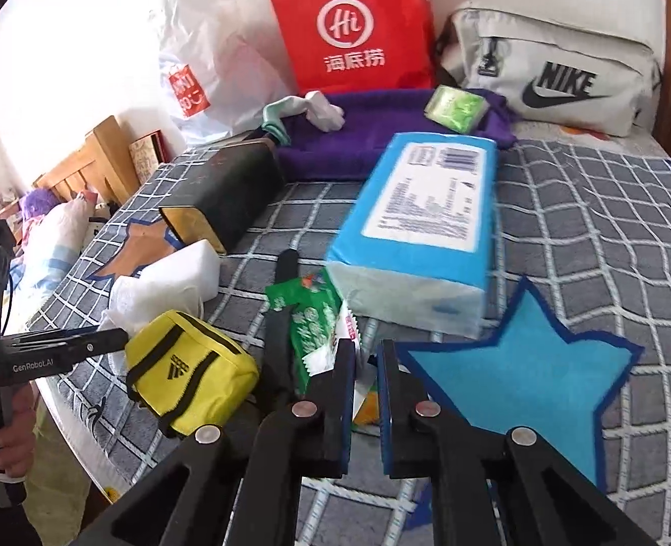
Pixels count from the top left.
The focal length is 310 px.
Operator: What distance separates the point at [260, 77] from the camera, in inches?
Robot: 17.3 inches
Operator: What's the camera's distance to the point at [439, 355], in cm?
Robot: 17.2 centimeters
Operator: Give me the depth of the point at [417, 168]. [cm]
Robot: 20.6 centimeters
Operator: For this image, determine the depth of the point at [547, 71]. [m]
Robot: 0.278 meters
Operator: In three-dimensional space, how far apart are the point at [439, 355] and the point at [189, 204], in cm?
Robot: 23.4 centimeters
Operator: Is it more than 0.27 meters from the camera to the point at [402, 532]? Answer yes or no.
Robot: no
